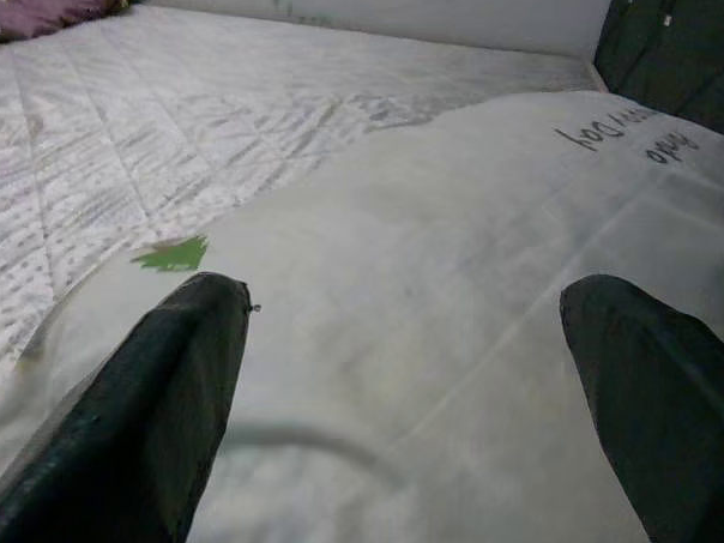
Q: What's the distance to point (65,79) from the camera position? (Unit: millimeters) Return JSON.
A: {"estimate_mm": 838}
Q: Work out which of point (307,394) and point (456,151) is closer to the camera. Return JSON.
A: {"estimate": "point (307,394)"}
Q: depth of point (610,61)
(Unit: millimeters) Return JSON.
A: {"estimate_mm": 955}
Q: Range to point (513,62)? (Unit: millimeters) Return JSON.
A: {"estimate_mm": 1064}
